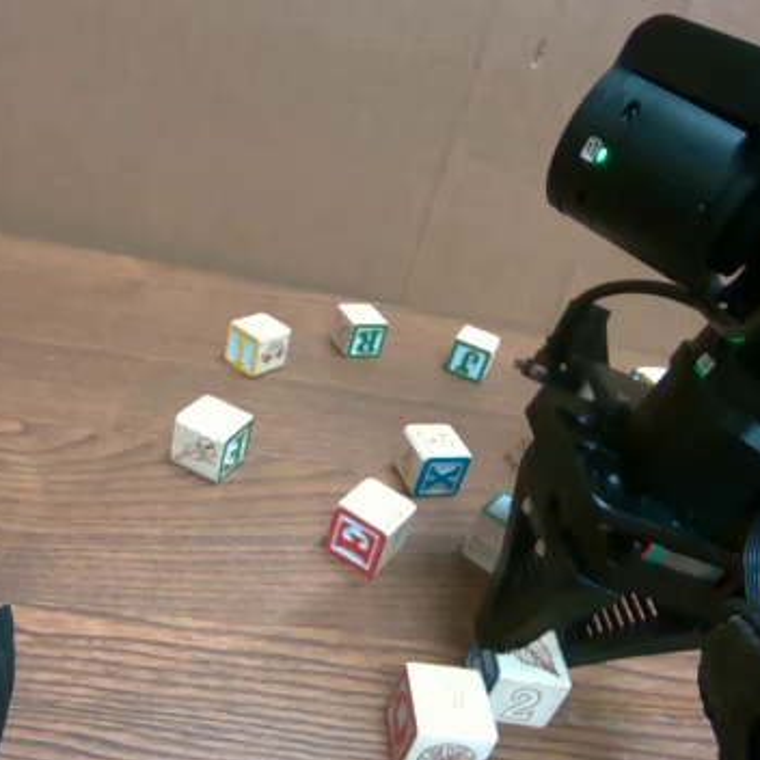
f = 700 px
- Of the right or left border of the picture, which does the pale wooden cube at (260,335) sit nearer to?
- left
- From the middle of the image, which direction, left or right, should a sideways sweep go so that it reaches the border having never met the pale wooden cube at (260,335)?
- right
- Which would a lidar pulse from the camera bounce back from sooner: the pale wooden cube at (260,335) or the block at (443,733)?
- the block
